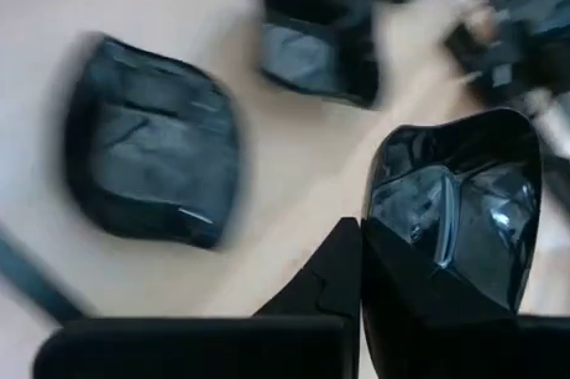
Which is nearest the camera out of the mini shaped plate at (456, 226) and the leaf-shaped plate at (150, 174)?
The mini shaped plate
